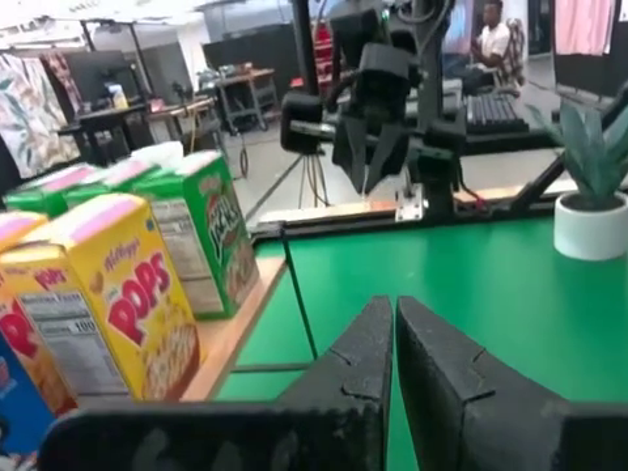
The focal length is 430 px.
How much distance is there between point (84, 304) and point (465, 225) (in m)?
0.66

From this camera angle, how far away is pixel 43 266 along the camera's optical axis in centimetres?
21.0

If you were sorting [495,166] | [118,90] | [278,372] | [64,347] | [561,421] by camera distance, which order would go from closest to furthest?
[561,421]
[64,347]
[278,372]
[495,166]
[118,90]

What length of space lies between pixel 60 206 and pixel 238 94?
551.4 cm

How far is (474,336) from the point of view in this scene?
47.8cm

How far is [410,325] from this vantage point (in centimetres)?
8.5

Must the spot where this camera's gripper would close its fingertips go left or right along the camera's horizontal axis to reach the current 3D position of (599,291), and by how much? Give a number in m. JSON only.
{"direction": "right", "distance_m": 0.340}

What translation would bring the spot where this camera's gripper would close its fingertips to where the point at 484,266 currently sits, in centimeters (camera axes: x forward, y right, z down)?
(50.2, 23.4, 2.6)

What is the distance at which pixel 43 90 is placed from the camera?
206.24 inches

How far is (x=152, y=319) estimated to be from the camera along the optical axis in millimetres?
255

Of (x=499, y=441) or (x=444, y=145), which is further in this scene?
(x=444, y=145)

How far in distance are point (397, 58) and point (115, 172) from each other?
26.7 centimetres

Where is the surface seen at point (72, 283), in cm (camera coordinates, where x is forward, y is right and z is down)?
(21.1, -11.4, 2.3)

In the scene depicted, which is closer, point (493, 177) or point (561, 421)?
point (561, 421)

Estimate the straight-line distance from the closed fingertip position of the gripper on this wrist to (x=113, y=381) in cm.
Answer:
18.8

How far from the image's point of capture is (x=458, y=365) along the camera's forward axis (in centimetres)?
6.7

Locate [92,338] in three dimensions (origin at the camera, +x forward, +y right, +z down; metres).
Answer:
(0.224, -0.111, 0.052)

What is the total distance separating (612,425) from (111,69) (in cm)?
486.1

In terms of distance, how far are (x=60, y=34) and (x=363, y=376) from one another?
613.0 cm

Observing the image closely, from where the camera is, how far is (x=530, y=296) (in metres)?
0.52

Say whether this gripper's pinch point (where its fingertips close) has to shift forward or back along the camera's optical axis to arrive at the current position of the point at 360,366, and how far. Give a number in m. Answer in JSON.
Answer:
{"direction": "back", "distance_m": 0.040}

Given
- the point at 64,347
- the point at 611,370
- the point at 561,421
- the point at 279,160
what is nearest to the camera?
the point at 561,421

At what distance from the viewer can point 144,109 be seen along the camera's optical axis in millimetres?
4242

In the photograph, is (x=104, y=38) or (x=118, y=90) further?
(x=104, y=38)

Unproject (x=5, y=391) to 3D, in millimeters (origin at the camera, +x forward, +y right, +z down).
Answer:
(184, -125, 64)

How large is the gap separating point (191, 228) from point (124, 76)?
179.06 inches

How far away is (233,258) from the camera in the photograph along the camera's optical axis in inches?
14.19
